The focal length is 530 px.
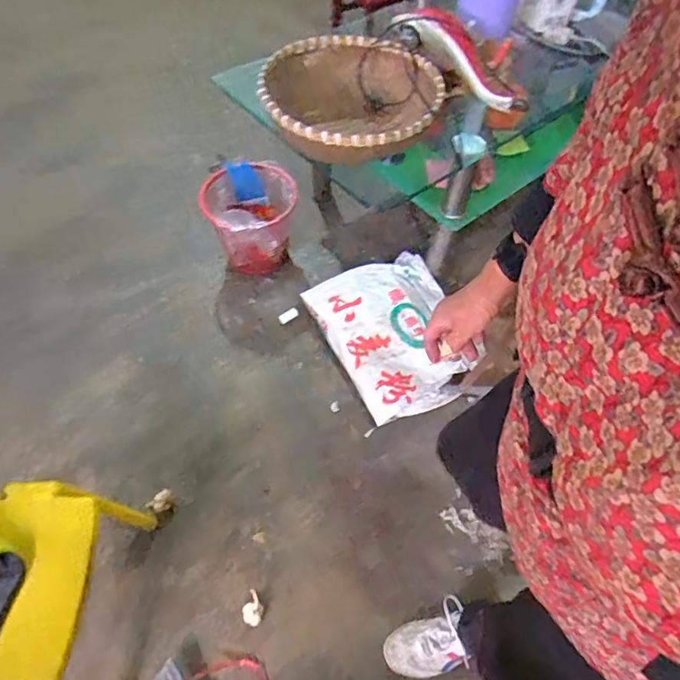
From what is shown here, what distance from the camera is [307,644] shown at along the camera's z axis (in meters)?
1.002

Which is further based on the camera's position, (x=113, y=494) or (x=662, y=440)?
(x=113, y=494)

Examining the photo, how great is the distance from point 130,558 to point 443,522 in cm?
65.0

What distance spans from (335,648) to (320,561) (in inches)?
6.28

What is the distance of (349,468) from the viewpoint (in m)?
1.199

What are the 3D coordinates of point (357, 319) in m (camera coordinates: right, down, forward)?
(0.045, -0.051, 1.338)

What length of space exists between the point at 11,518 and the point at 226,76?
38.26 inches

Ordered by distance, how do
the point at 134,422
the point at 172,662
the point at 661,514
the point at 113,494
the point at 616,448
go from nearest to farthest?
1. the point at 661,514
2. the point at 616,448
3. the point at 172,662
4. the point at 113,494
5. the point at 134,422

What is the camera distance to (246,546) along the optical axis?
3.600 ft

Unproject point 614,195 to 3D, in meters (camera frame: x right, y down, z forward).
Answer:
(0.117, -0.061, 0.227)

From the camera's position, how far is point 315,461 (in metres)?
1.217

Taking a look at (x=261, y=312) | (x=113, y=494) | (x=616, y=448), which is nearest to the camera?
(x=616, y=448)

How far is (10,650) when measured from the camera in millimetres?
748

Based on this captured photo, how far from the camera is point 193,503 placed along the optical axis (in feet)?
3.748

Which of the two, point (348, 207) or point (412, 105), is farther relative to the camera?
point (348, 207)

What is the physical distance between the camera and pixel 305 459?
4.008ft

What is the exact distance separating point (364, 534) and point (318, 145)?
79.2cm

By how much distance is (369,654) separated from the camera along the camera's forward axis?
3.252 ft

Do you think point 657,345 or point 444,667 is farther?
point 444,667

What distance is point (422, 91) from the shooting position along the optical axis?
116.3 centimetres

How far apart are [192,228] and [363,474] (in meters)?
1.059

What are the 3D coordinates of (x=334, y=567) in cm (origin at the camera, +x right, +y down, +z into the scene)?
(-1.2, 46.6, 108.7)

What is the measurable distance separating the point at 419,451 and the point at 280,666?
19.92 inches
